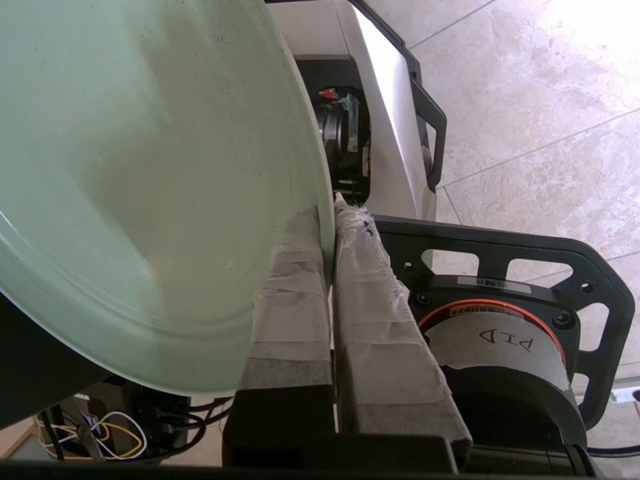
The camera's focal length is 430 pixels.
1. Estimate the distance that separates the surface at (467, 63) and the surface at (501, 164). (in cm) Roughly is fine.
approx. 25 centimeters
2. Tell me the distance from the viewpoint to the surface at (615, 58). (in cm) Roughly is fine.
approx. 88 centimeters
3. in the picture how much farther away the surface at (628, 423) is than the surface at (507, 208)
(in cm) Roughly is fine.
approx. 18 centimeters
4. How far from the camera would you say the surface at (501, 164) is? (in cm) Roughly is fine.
approx. 104 centimeters
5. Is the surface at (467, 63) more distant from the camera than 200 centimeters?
no
